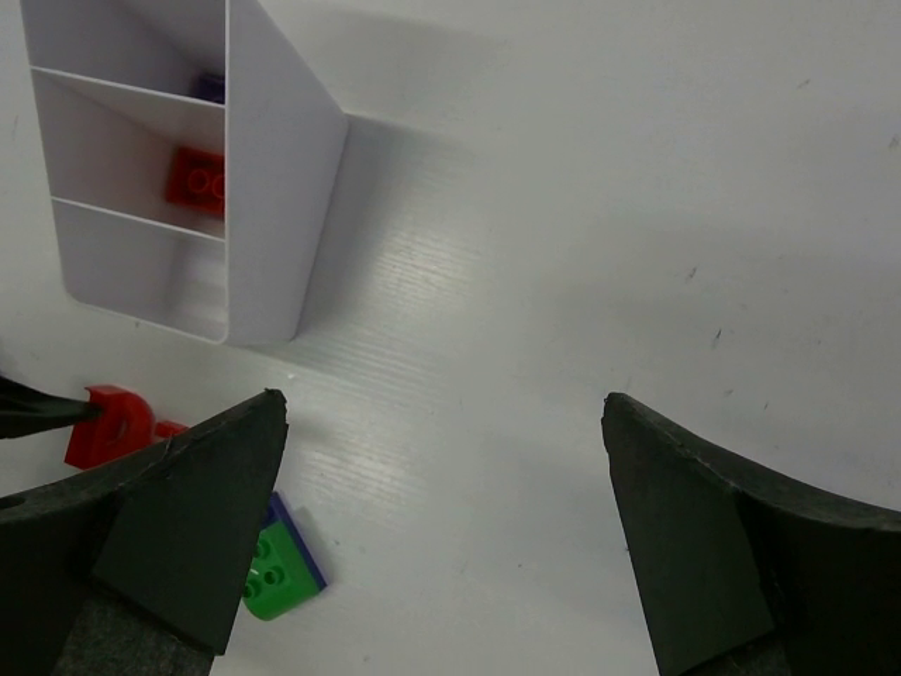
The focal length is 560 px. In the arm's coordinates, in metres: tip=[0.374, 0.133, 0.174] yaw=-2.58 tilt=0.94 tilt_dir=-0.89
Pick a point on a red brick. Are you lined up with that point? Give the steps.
Red brick: at (199, 182)
Where the gripper would land if it went straight down: (503, 382)
Gap right in the picture ~ -0.173 m
Gap up in the picture ~ 0.115 m
Picture right, in the arm's axes = (cos(yaw), sin(yaw)) = (cos(-2.58), sin(-2.58)) = (-0.846, -0.533)
Picture up, in the arm's axes = (-sin(yaw), cos(yaw)) = (0.533, -0.846)
Move = gap right * picture right + gap up * picture up = -0.173 * (-0.846, -0.533) + 0.115 * (0.533, -0.846) = (0.208, -0.005) m
Target = tip + move = (0.374, 0.133) + (0.208, -0.005) = (0.582, 0.128) m
Length of the move = sqrt(0.208**2 + (-0.005)**2) = 0.208 m
Lined up (within 0.02 m)? 0.208 >= 0.02, so no
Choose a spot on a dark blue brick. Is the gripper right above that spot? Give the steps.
Dark blue brick: at (210, 88)
Where the gripper would land if it went straight down: (503, 382)
Gap right in the picture ~ -0.165 m
Gap up in the picture ~ 0.169 m
Picture right, in the arm's axes = (cos(yaw), sin(yaw)) = (cos(-2.58), sin(-2.58)) = (-0.846, -0.533)
Picture up, in the arm's axes = (-sin(yaw), cos(yaw)) = (0.533, -0.846)
Move = gap right * picture right + gap up * picture up = -0.165 * (-0.846, -0.533) + 0.169 * (0.533, -0.846) = (0.230, -0.055) m
Target = tip + move = (0.374, 0.133) + (0.230, -0.055) = (0.604, 0.078) m
Length of the move = sqrt(0.230**2 + (-0.055)**2) = 0.236 m
Lined up (within 0.02 m)? 0.236 >= 0.02, so no
